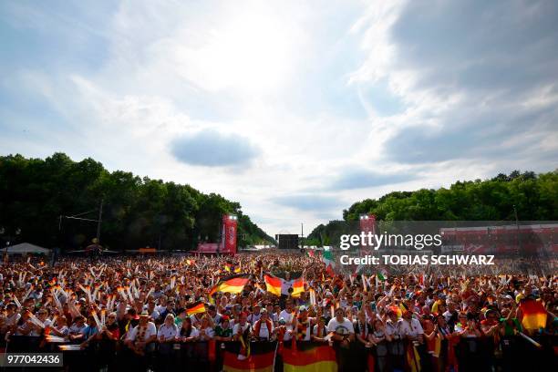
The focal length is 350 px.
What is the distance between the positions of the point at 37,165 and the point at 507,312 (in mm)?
68842

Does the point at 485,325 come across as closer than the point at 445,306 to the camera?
Yes

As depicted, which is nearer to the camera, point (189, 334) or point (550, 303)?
point (189, 334)

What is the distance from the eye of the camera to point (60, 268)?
1029 inches

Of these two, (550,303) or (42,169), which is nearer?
(550,303)

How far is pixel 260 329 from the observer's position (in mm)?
8703

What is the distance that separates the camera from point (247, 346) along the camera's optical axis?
8.09 m

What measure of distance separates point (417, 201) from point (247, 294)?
67.2 metres

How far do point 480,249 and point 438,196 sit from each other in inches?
1560

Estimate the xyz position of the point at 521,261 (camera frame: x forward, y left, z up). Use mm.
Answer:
(28375, -19850, -6145)

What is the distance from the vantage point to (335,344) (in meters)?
7.98

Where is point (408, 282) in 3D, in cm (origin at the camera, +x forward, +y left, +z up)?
(1742, -652, -482)

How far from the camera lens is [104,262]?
39188 millimetres

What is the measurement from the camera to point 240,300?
11633 mm

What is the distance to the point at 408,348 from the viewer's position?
7988 millimetres

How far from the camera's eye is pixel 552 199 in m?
56.2

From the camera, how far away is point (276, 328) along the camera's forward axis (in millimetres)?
8352

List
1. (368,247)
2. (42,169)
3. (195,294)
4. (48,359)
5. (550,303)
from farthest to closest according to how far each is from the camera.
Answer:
(42,169) > (368,247) > (195,294) > (550,303) > (48,359)

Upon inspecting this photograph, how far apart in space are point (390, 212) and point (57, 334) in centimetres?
7466

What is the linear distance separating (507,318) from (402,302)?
2564 millimetres

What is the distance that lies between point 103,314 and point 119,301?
3.61 meters

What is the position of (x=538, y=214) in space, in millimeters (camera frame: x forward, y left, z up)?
(58781, -43898, -4860)

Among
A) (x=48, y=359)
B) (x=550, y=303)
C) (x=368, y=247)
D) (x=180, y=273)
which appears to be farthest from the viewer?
(x=368, y=247)
